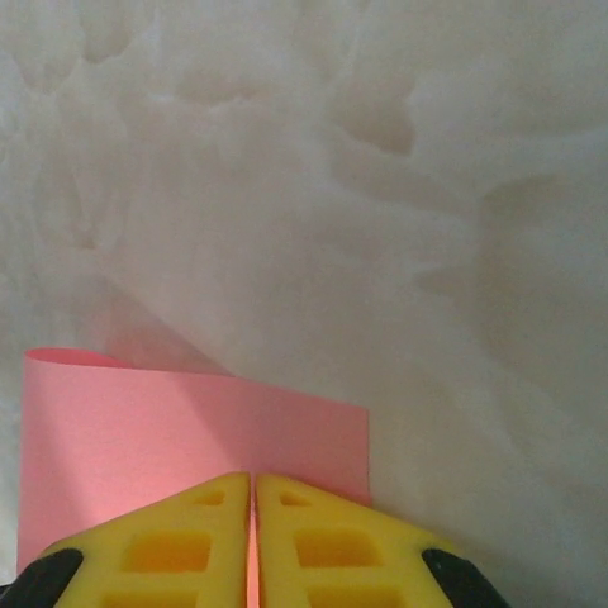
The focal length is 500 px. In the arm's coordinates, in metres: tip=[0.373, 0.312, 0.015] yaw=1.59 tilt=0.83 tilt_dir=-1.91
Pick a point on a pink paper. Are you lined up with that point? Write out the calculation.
Pink paper: pixel (119, 437)
Spot straight below the gripper: (266, 491)
Error right in the picture ≈ -0.036 m
Error up in the picture ≈ 0.004 m
Picture right, in the arm's axes = (cos(yaw), sin(yaw)) = (cos(1.59), sin(1.59)) = (-0.019, 1.000)
Picture up, in the arm's axes = (-sin(yaw), cos(yaw)) = (-1.000, -0.019)
Move = error right · picture right + error up · picture up = -0.036 · (-0.019, 1.000) + 0.004 · (-1.000, -0.019) = (-0.003, -0.036) m
Target = tip + move = (0.373, 0.312) + (-0.003, -0.036) = (0.370, 0.276) m
Distance to move = √((-0.003)² + (-0.036)²) = 0.036 m
Lined up (within 0.02 m)? 0.036 ≥ 0.02, so no
